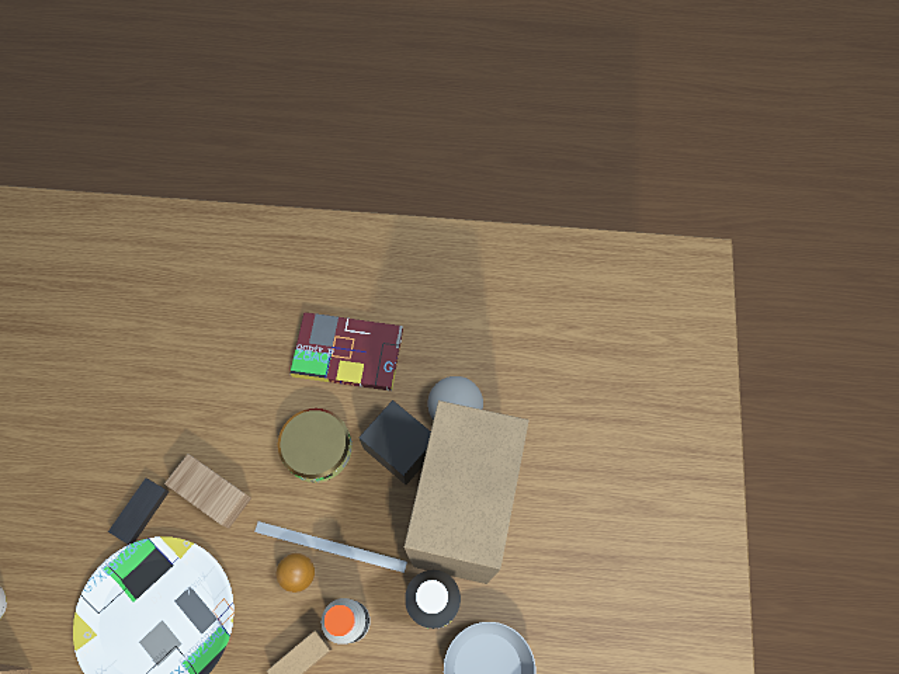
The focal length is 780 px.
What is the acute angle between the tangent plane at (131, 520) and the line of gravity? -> 90°
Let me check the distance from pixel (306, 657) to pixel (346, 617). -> 9.7 centimeters
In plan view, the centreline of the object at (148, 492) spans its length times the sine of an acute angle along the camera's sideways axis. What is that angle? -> 28°
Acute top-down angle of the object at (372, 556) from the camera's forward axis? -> 77°
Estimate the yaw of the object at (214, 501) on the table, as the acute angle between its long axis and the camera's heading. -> 58°
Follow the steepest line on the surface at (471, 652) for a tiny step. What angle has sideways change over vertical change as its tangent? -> 90°
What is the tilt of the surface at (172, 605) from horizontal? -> 0°
